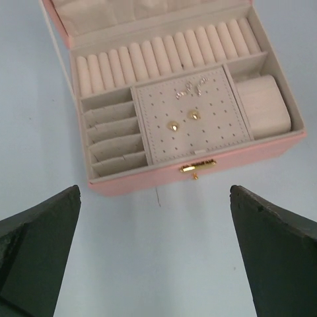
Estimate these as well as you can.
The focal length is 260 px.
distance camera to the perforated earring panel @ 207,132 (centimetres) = 26.8
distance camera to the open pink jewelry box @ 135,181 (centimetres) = 28.2
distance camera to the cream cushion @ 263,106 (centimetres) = 27.1
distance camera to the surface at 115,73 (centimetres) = 30.6
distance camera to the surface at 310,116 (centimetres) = 34.3
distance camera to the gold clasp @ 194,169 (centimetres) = 26.5
